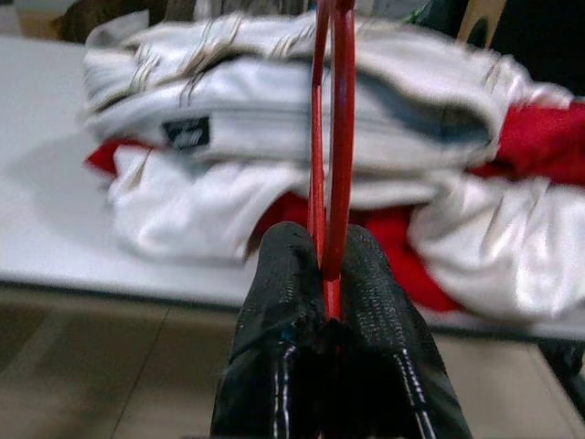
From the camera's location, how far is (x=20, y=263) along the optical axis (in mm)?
246

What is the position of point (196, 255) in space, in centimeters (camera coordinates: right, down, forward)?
(-6.7, 2.9, 25.4)

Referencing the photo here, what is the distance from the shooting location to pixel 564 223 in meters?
0.227

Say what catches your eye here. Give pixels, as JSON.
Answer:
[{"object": "red wire", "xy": [334, 137]}]

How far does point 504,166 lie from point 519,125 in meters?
0.028

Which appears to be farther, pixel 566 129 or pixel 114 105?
pixel 114 105

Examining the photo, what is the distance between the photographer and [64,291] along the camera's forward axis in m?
0.236

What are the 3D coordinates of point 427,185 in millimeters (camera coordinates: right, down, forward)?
(81, -17, 223)

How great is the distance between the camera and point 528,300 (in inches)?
8.24

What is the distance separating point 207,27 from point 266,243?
0.323 metres

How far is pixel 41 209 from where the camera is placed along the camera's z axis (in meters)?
0.294

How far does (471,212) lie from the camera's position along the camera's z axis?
0.221 meters

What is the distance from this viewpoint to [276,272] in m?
0.067

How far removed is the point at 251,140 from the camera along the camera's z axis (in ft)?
0.808

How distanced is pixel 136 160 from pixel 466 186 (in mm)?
239

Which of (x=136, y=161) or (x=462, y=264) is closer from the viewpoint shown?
(x=462, y=264)

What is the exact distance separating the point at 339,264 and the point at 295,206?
7.06 inches
